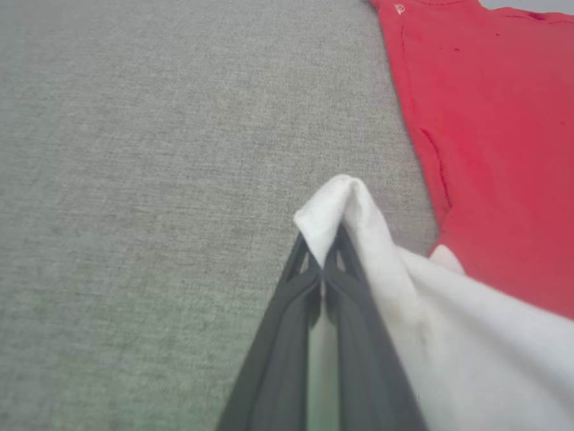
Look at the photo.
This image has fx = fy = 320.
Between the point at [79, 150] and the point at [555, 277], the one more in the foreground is the point at [555, 277].
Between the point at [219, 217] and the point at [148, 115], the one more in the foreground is the point at [219, 217].
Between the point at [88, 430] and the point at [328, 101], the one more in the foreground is the point at [88, 430].
